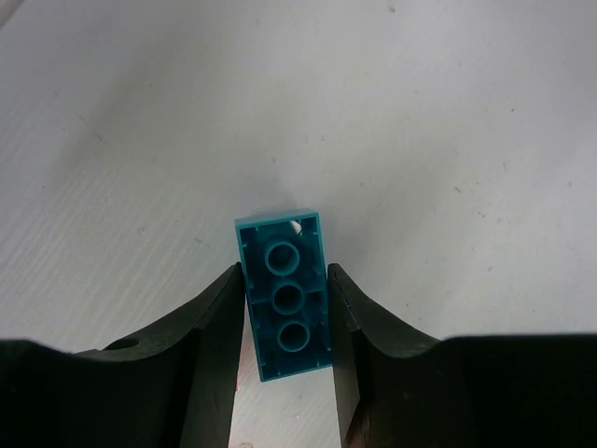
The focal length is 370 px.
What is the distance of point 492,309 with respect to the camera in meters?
0.198

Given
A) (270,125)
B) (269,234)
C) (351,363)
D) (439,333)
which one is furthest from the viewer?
(439,333)

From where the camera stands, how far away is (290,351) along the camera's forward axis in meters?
0.144

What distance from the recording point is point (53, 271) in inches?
5.82

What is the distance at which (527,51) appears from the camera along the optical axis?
0.192 m

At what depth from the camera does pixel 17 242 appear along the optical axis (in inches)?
5.67

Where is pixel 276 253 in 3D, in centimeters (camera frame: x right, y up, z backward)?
(-0.9, -1.0, -14.1)

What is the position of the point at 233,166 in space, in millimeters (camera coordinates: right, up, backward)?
(-29, 26, -161)

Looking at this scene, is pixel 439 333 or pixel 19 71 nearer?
pixel 19 71

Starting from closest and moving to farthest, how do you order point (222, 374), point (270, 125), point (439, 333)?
point (222, 374)
point (270, 125)
point (439, 333)

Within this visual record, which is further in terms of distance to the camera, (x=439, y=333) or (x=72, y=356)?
(x=439, y=333)

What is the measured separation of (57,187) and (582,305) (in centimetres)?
27.7

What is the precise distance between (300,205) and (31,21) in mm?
128

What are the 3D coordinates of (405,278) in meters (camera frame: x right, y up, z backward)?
(0.052, -0.026, -0.185)

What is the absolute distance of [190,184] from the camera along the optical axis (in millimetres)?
158

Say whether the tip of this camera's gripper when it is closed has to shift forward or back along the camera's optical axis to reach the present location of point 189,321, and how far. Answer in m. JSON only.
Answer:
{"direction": "back", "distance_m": 0.059}

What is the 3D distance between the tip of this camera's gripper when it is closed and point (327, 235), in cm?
3.4

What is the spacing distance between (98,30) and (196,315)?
0.126 metres

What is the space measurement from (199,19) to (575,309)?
0.250 meters

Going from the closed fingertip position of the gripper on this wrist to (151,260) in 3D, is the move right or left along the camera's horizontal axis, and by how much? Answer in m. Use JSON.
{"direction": "left", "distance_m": 0.058}

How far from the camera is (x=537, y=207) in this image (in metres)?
0.200

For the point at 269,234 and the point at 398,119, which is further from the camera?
the point at 398,119

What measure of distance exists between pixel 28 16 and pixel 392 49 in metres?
0.152

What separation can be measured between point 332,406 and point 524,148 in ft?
0.549

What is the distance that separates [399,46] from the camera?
0.175m

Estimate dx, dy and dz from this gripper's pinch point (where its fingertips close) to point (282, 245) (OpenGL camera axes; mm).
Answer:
(-2, 13, 13)

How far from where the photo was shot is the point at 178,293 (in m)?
0.160
